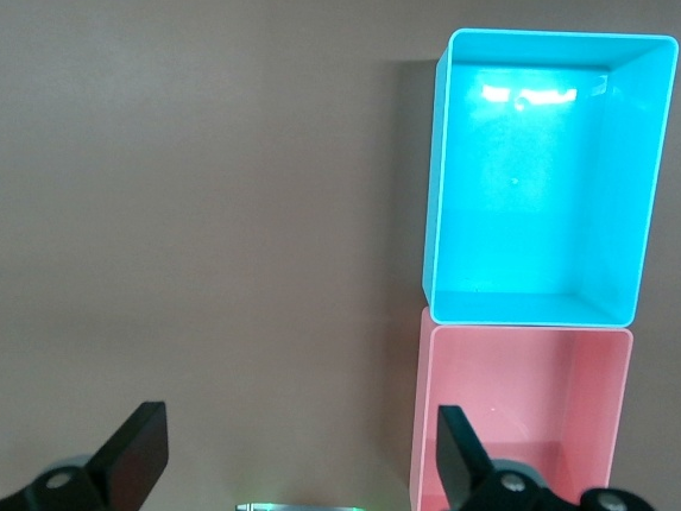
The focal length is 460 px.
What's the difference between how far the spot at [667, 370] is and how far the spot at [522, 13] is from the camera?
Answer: about 10.1 cm
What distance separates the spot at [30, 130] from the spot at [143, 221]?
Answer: about 17.8 cm
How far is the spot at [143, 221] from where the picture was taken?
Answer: about 59.8 cm
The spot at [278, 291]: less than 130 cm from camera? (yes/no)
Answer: yes
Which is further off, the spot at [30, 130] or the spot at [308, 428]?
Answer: the spot at [308, 428]
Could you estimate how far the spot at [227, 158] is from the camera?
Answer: about 58.4 cm
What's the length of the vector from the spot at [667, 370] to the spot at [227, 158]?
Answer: about 67.7 cm
